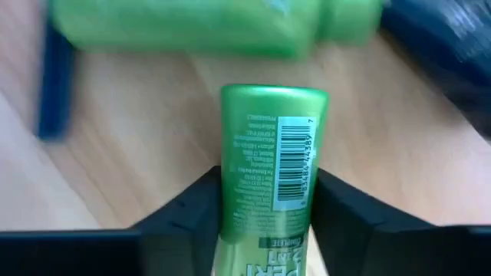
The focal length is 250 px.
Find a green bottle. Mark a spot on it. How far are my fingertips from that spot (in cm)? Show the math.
Where the fingertips would meet: at (269, 181), depth ≈ 10.9 cm
Green bottle: at (273, 115), depth ≈ 7.3 cm
Forward = object depth − fingertip depth = 7.3 − 10.9 = -3.6 cm
Right of the fingertips ≈ -0.2 cm
Down from the fingertips ≈ -2.5 cm
Distance = √(forward² + right² + down²) = √((-3.6)² + (-0.2)² + (-2.5)²) = 4.4 cm
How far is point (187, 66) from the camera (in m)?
0.095
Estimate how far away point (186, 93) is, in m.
0.097
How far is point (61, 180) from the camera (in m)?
0.104
